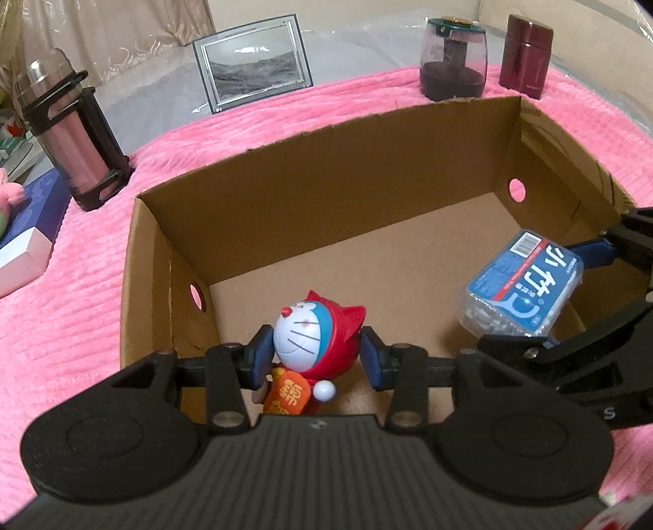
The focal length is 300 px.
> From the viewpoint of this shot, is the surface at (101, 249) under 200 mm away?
No
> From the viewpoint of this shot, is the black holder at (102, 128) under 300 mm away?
No
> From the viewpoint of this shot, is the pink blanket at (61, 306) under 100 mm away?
No
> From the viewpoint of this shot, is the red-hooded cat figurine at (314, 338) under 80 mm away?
No
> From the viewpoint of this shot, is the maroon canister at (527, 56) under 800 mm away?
Yes
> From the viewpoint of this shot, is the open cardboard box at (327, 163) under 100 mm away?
No
